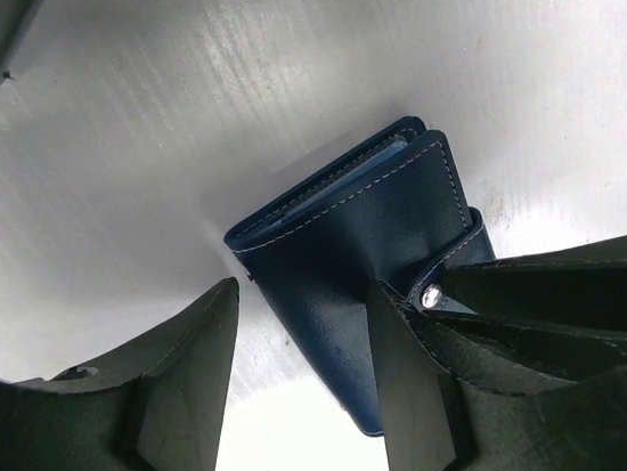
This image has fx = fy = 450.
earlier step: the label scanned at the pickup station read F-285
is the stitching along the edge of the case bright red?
no, it's a pale, whitish color

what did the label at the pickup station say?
the label read F-285.

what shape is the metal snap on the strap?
it's round, like a small button.

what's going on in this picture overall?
a dark navy folding case with light stitching and a snap strap sits on a pale, scuffed surface. black gripper fingers reach in from the bottom and right edges, close to the case.

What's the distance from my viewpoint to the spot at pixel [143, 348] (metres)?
Roughly 0.087 metres

